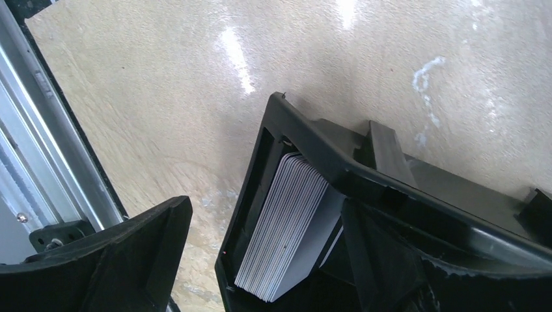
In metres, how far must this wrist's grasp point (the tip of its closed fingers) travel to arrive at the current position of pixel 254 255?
0.026

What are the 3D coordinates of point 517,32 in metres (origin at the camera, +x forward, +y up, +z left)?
(0.123, 0.056, -0.106)

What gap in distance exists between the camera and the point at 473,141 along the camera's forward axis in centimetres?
14.3

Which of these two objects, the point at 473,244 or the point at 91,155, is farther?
the point at 91,155

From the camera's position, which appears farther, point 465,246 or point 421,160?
point 421,160

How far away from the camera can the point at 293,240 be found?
13.1 centimetres

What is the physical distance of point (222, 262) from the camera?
16.1 centimetres

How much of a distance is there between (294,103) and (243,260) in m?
0.090

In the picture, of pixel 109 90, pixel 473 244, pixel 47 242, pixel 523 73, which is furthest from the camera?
pixel 47 242

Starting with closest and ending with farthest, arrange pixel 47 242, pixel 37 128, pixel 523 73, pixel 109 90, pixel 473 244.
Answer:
pixel 473 244 → pixel 523 73 → pixel 109 90 → pixel 37 128 → pixel 47 242

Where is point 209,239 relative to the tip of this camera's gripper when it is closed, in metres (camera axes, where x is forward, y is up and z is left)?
(0.066, -0.038, 0.046)

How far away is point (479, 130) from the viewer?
140mm

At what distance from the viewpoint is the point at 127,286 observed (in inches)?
3.38

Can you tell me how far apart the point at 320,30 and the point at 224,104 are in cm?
7.0

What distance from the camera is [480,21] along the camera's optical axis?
125 millimetres

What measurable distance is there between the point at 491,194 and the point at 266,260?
0.121 m

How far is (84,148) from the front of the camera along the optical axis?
217 millimetres

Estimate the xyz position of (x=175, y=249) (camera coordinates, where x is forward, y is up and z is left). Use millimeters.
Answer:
(125, -41, 47)

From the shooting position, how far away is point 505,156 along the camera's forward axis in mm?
142

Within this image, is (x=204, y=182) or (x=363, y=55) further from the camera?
(x=204, y=182)

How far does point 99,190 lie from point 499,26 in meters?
0.280

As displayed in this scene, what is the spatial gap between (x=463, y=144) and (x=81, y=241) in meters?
0.171

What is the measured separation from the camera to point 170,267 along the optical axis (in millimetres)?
120

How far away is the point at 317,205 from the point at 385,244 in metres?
0.037

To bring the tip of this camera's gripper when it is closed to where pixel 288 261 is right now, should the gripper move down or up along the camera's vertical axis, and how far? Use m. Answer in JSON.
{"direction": "down", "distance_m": 0.026}

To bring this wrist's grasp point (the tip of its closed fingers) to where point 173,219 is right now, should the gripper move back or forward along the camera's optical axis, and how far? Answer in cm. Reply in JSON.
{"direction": "back", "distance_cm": 2.6}

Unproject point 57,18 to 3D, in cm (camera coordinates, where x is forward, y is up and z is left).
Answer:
(18.0, 9.1, 14.5)
